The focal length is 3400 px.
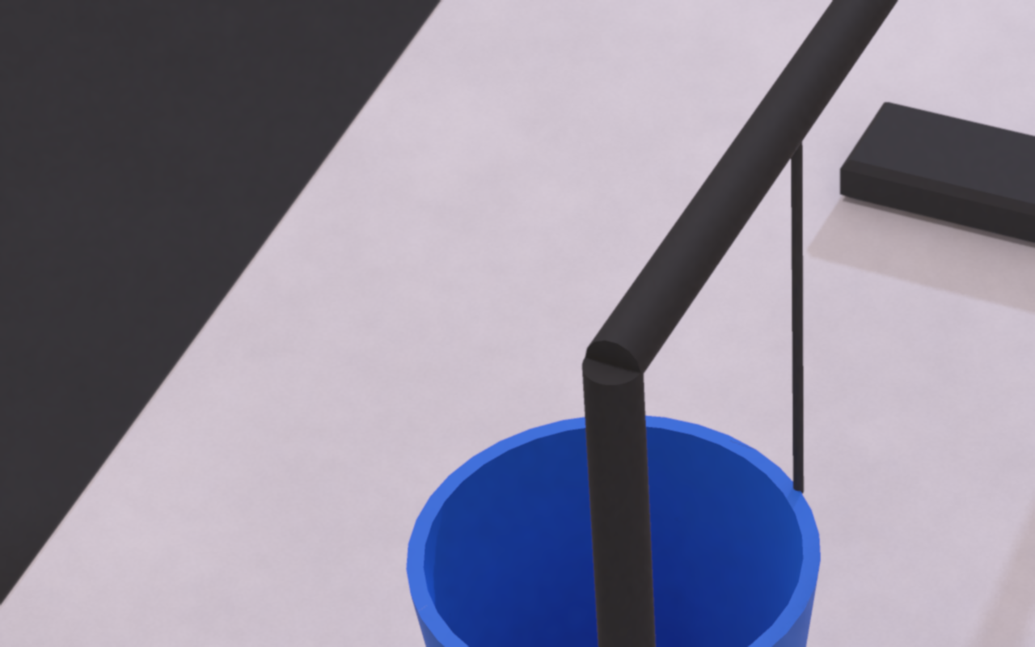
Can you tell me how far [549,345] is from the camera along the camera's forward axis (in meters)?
0.81

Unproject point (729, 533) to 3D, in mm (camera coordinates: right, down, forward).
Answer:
(38, 38, 614)

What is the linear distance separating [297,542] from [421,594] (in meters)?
0.19

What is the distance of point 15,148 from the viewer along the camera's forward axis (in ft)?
6.83

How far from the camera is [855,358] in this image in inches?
31.61

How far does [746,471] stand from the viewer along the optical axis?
1.980 feet

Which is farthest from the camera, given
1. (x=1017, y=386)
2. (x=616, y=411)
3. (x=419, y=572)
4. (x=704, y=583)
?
(x=1017, y=386)

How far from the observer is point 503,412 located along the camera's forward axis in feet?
2.61

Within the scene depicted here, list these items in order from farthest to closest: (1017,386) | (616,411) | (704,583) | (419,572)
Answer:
(1017,386)
(704,583)
(419,572)
(616,411)

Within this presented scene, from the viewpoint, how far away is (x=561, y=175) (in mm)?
864

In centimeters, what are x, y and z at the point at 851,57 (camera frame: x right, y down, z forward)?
(5.4, -4.3, 54.9)

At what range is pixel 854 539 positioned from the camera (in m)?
0.76

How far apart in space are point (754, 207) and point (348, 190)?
0.35m

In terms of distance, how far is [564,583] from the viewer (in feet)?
2.06

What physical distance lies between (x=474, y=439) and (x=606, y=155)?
0.366 ft

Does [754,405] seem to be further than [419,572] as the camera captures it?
Yes

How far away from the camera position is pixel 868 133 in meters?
0.85

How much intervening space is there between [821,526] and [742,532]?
0.15m

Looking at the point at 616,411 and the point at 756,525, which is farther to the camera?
the point at 756,525

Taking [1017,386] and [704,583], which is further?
[1017,386]

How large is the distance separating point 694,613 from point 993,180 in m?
0.24

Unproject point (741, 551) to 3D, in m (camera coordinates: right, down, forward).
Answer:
(0.040, 0.041, 0.613)

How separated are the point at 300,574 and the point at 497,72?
0.633 feet
